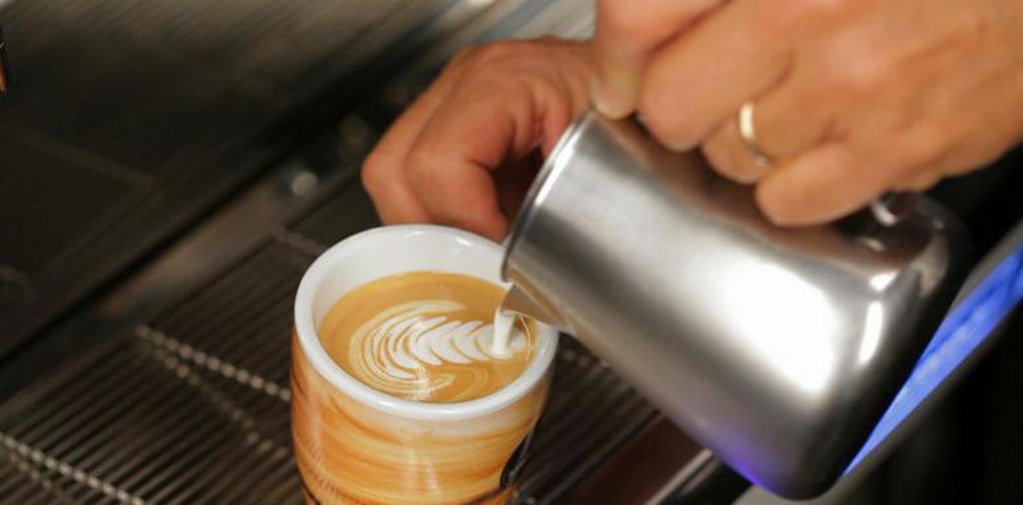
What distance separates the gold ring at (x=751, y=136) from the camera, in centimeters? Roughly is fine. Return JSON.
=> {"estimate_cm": 60}
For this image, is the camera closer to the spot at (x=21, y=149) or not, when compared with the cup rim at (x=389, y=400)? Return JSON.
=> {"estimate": false}
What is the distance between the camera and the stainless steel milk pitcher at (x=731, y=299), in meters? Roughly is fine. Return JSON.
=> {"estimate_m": 0.61}
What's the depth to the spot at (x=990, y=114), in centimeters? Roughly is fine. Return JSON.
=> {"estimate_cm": 62}
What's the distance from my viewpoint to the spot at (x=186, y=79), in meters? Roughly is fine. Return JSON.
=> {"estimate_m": 0.87}
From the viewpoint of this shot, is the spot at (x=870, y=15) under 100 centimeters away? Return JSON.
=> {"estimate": true}
